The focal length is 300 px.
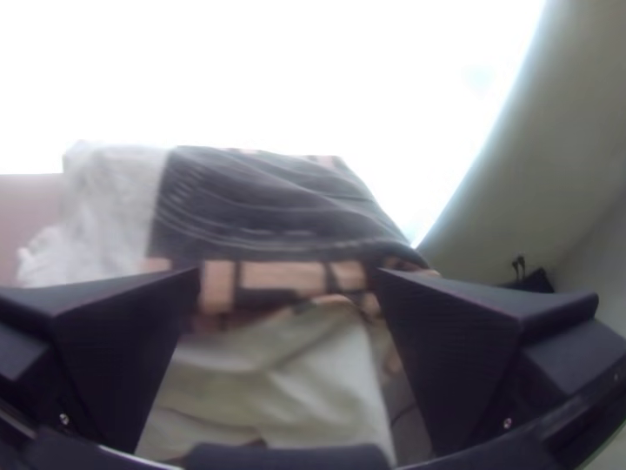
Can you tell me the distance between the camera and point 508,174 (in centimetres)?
61.2

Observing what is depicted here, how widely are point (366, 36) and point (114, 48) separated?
15.44 inches

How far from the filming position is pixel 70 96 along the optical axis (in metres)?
0.37

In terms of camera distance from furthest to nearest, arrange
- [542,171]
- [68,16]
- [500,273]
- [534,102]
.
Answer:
[500,273] > [542,171] > [534,102] > [68,16]

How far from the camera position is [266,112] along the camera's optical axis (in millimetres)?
458

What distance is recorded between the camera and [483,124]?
0.48 metres

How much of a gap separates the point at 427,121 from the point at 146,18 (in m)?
0.50

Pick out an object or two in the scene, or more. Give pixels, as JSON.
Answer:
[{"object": "t-shirt", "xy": [272, 347]}]

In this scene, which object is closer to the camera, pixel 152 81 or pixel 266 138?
pixel 152 81

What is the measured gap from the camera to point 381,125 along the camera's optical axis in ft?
1.62

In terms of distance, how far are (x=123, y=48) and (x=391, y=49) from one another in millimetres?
416

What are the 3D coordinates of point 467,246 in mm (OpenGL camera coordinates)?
(502, -50, -882)

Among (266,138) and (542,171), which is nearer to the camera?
(266,138)

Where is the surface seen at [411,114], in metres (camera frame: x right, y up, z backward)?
(0.176, 0.205, -0.472)

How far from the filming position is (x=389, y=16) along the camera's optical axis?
322 millimetres

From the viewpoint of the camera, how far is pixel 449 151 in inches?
21.68

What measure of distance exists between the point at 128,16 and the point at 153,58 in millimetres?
84

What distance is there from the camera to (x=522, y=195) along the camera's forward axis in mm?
678
